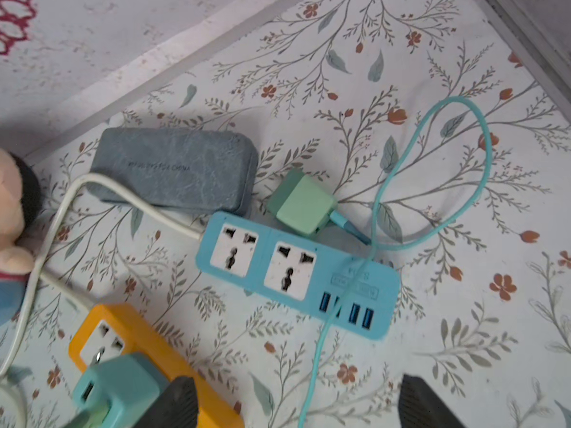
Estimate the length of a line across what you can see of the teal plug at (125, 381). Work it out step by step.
Real size: about 4.7 cm
Opposite edges: (98, 408), (148, 359)
Size in pixels = sqrt((148 - 98)^2 + (408 - 359)^2) = 70 px
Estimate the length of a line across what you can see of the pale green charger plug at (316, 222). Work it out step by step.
Real size: about 3.6 cm
Opposite edges: (306, 236), (335, 199)
Size in pixels = sqrt((335 - 306)^2 + (236 - 199)^2) = 47 px
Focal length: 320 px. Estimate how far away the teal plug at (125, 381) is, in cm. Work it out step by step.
Distance from the camera = focal length * real size / size in pixels = 320 * 4.7 / 70 = 21.5 cm
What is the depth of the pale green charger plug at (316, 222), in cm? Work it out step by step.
Distance from the camera = focal length * real size / size in pixels = 320 * 3.6 / 47 = 24.5 cm
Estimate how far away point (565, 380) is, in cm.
21.1
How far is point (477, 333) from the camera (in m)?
0.230
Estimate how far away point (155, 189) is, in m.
0.295
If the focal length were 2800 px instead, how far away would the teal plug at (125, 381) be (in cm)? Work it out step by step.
Distance from the camera = focal length * real size / size in pixels = 2800 * 4.7 / 70 = 188.0 cm
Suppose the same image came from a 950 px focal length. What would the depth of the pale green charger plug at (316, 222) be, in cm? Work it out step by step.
Distance from the camera = focal length * real size / size in pixels = 950 * 3.6 / 47 = 72.8 cm
